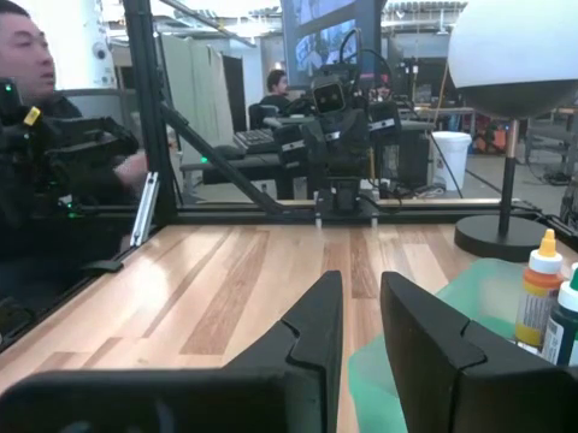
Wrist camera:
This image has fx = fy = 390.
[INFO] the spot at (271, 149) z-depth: 1.229 m
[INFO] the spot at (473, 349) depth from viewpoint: 0.061 m
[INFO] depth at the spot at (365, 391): 0.261 m
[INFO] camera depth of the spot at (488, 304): 0.424 m
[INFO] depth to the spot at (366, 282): 0.528 m
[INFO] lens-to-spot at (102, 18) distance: 3.242 m
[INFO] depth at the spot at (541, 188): 4.118 m
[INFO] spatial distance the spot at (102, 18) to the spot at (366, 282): 3.558 m
